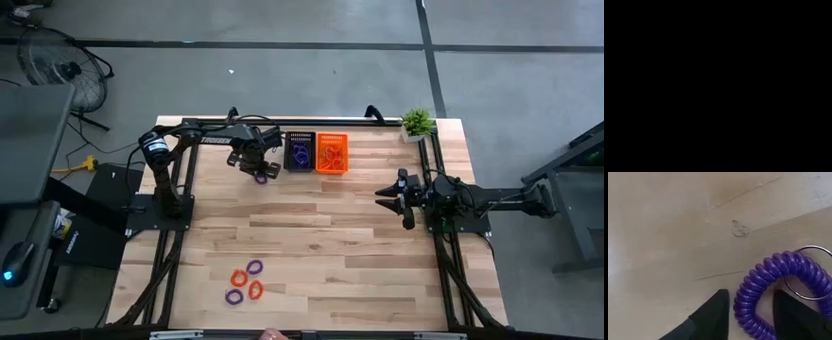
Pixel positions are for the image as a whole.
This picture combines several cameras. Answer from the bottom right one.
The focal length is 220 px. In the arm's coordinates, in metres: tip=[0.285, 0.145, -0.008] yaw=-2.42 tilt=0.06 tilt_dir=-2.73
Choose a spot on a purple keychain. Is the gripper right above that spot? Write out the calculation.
Purple keychain: pixel (748, 294)
Spot straight below the gripper: (755, 301)
Gap right in the image ~ -0.005 m
Gap up in the image ~ 0.012 m
Image right, in the arm's axes = (cos(yaw), sin(yaw)) = (cos(-2.42), sin(-2.42)) = (-0.751, -0.661)
Image up, in the arm's axes = (-sin(yaw), cos(yaw)) = (0.661, -0.751)
Move = gap right * image right + gap up * image up = -0.005 * (-0.751, -0.661) + 0.012 * (0.661, -0.751) = (0.012, -0.006) m
Target = tip + move = (0.285, 0.145) + (0.012, -0.006) = (0.297, 0.139) m
Length of the move = sqrt(0.012**2 + (-0.006)**2) = 0.013 m
Lined up (within 0.02 m)? 0.013 < 0.02, so yes
